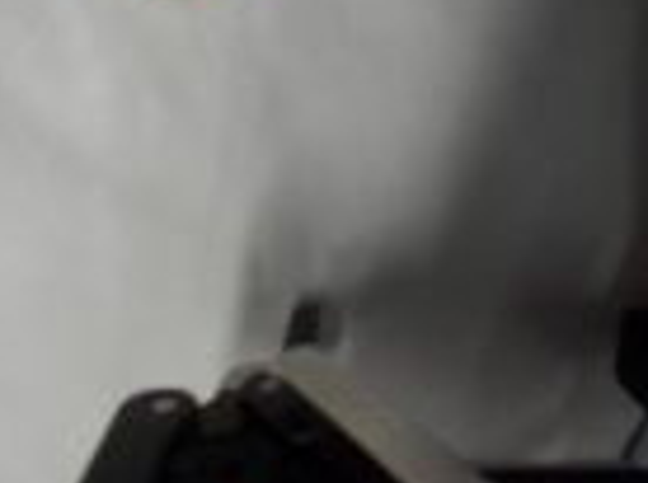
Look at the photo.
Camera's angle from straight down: 21 degrees
